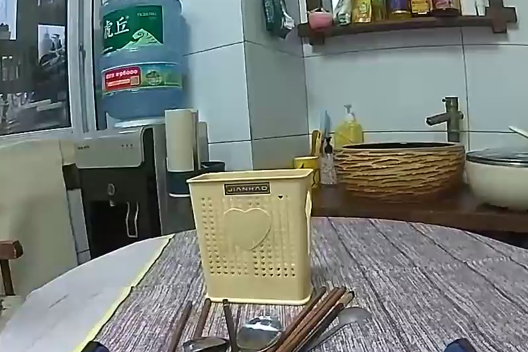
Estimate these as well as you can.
Prompt: If this photo were cropped to just its left half, would most of the woven basin at pixel (391, 171) survive the crop?
Response: no

Prompt: If the camera turned toward the pot at pixel (512, 180) and badly overshot, from which edge of the view would the pot at pixel (512, 180) leave, left or right?
Response: left

